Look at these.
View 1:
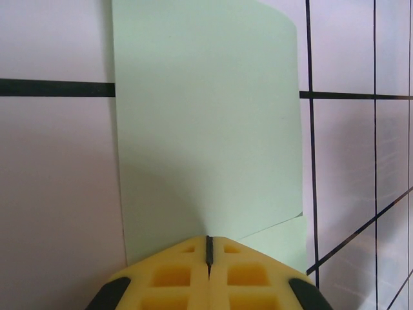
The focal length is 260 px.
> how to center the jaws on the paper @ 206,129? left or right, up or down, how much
0.1 cm left; 3.9 cm up
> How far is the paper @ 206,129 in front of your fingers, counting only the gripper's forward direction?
2.1 cm
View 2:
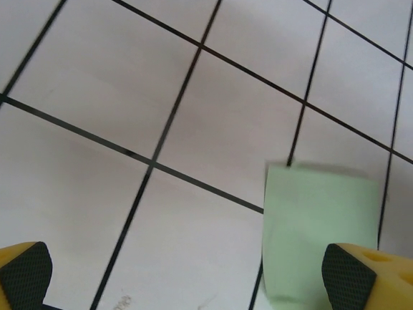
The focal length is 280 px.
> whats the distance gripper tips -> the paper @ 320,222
16.6 cm
